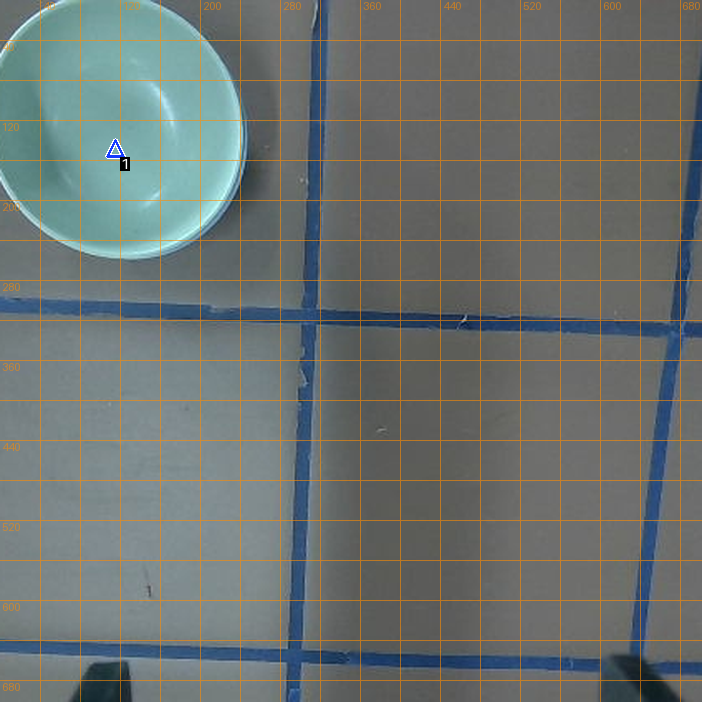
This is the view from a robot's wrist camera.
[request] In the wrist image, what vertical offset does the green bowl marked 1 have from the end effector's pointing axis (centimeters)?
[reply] Up by 18 centimeters
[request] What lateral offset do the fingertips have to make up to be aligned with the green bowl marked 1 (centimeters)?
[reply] Left by 13 centimeters
